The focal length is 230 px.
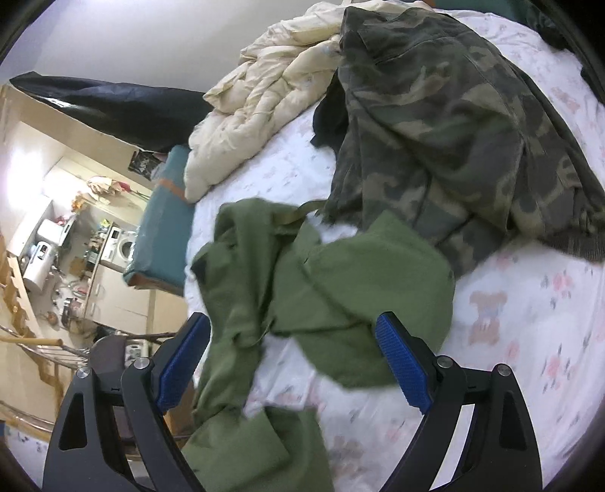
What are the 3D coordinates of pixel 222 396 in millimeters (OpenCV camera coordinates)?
(-131, 267, 355)

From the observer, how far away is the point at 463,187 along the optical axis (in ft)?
0.649

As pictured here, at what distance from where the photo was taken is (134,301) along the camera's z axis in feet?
7.174

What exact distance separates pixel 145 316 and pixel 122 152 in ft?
6.071

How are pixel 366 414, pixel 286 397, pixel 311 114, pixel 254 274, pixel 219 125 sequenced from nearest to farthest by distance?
pixel 366 414 < pixel 286 397 < pixel 254 274 < pixel 311 114 < pixel 219 125

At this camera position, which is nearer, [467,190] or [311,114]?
[467,190]

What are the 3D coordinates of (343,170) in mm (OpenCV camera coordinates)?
(79, -129, 351)

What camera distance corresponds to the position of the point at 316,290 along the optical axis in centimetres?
33.2

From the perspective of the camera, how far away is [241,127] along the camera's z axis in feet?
2.190

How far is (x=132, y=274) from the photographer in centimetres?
54.8

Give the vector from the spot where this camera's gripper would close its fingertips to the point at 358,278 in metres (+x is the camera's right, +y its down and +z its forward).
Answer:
(0.070, -0.007, 0.118)

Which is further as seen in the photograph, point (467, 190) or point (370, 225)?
point (370, 225)

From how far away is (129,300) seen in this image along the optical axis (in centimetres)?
213.5

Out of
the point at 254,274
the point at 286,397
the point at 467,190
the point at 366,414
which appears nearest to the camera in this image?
the point at 467,190

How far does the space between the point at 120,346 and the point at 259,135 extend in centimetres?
93.9

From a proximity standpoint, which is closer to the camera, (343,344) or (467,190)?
(467,190)

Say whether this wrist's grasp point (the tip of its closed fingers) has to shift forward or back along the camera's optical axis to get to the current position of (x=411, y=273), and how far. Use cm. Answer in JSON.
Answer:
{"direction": "forward", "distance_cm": 7.7}

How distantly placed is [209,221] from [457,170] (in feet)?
2.349

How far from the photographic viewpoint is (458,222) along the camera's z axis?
216mm

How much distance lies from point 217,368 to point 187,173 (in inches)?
28.61

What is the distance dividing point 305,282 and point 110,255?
2834 mm

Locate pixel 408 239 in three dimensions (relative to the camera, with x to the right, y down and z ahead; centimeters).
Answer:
(12.6, -1.3, 23.5)

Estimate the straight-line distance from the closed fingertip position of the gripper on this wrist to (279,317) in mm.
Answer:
241

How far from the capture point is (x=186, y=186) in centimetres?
83.2

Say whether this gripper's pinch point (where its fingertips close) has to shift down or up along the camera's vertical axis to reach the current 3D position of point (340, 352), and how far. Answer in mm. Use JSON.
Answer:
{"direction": "down", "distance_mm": 101}

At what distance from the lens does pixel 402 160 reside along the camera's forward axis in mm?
258

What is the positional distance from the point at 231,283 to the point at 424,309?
1.026ft
